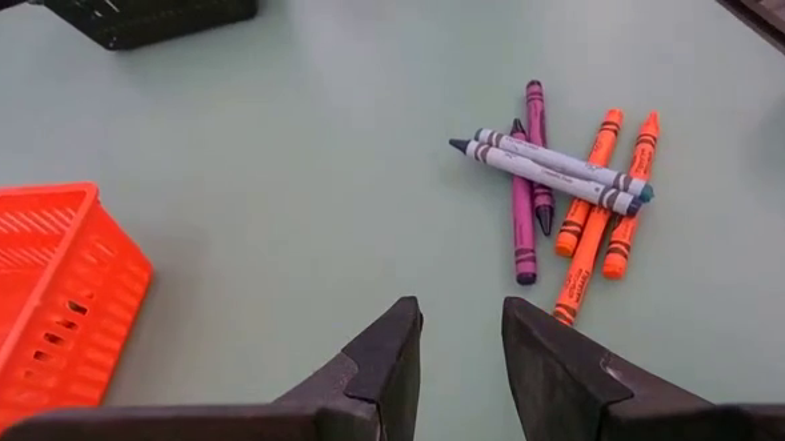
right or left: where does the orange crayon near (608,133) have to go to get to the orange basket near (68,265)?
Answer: left
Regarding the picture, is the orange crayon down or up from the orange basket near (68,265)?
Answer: up
